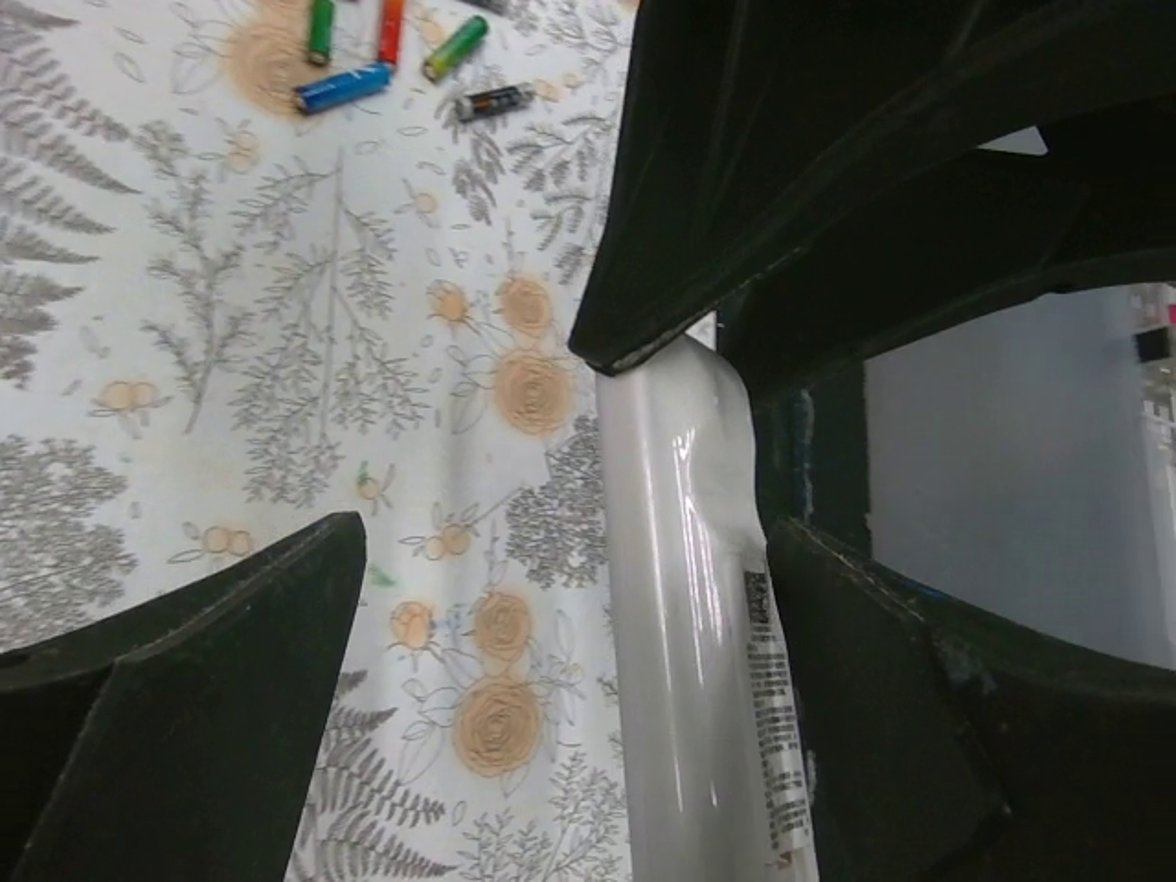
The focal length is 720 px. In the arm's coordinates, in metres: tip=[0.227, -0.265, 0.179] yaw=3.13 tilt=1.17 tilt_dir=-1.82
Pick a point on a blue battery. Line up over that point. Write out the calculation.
Blue battery: pixel (364, 81)
Going straight down, the gripper lands at: (375, 572)
Offset right in the picture ≈ -0.022 m
Offset up in the picture ≈ 0.210 m
Picture right, in the arm's axes = (cos(yaw), sin(yaw)) = (cos(3.13), sin(3.13)) = (-1.000, 0.012)
Picture up, in the arm's axes = (-sin(yaw), cos(yaw)) = (-0.012, -1.000)
Move = offset right × picture right + offset up × picture up = -0.022 × (-1.000, 0.012) + 0.210 × (-0.012, -1.000) = (0.019, -0.210) m
Target = tip + move = (0.227, -0.265) + (0.019, -0.210) = (0.246, -0.475) m
Distance to move = √(0.019² + (-0.210)²) = 0.211 m
Lined up before the move (within 0.02 m)? 0.211 ≥ 0.02, so no
